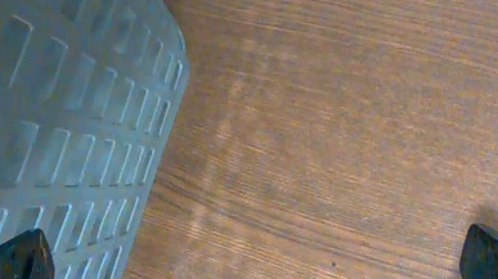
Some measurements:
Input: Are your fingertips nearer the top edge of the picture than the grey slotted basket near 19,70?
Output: No.
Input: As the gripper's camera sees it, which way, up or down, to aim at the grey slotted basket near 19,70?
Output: Up.
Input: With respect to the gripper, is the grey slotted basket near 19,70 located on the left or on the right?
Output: Left.
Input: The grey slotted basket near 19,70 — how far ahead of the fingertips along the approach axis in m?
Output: About 0.078 m.
